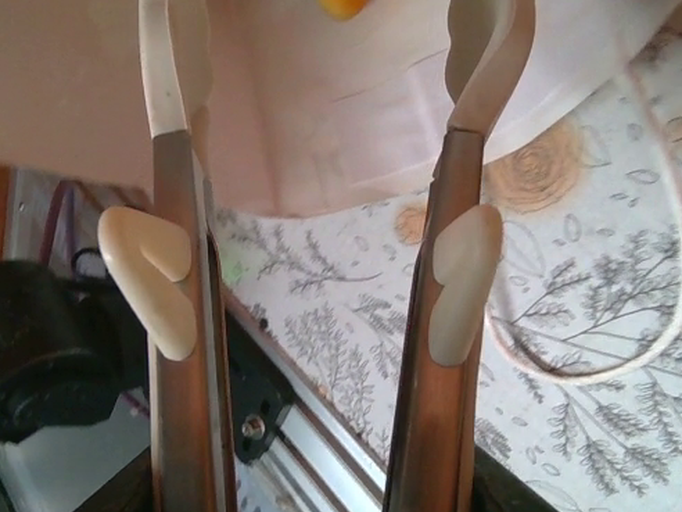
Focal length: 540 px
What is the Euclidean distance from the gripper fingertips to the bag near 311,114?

The straight-line distance between the gripper tips and the bag near 311,114 is 21.1 centimetres.

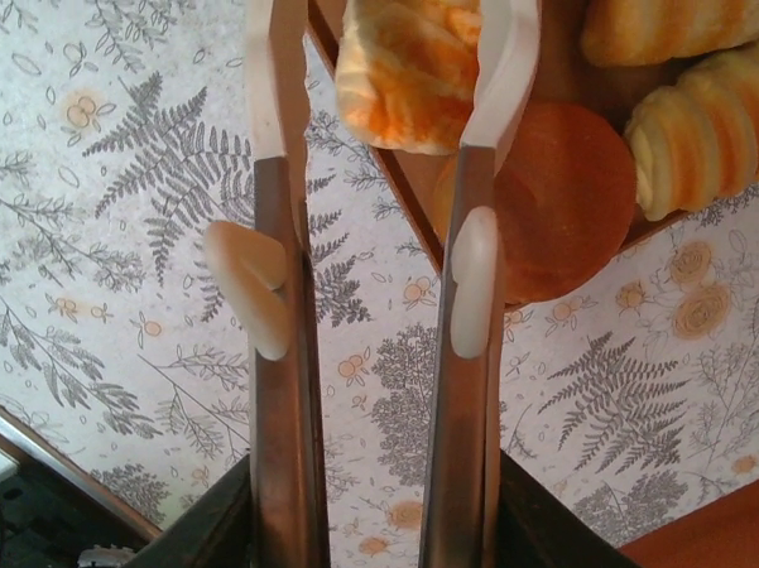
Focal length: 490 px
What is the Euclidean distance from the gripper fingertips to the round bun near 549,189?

The straight-line distance between the gripper tips and the round bun near 549,189 is 15.5 centimetres.

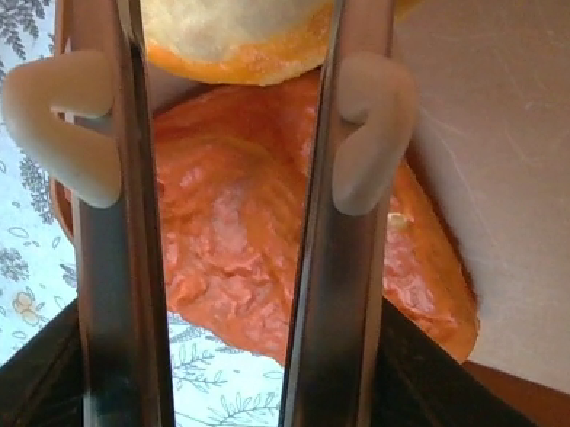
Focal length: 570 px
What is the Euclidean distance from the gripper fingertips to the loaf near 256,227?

The straight-line distance between the gripper tips and the loaf near 256,227 is 6.4 centimetres.

